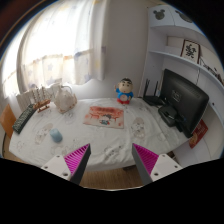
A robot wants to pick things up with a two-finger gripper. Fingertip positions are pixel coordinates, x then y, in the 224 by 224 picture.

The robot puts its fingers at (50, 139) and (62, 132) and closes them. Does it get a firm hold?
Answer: Yes

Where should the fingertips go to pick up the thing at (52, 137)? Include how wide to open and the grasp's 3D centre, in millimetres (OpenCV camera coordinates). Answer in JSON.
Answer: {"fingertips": [[51, 139], [61, 132]], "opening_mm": 79, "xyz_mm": [-317, 139, 408]}

